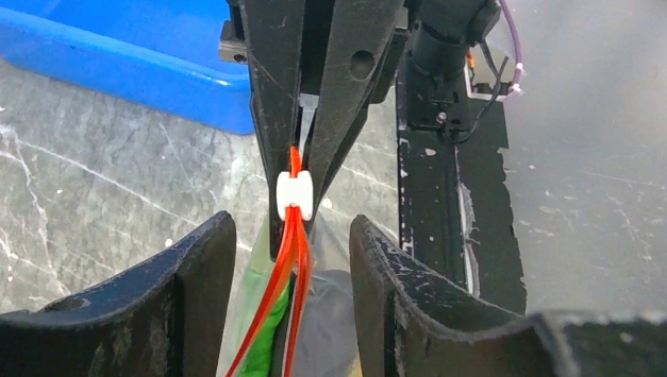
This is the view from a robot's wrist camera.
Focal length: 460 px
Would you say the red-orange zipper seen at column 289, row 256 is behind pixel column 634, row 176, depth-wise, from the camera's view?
nope
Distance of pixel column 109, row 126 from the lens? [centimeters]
49.3
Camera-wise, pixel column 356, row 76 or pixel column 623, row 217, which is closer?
pixel column 356, row 76
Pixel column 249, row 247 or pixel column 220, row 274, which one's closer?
pixel column 220, row 274
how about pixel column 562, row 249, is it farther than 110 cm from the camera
nope
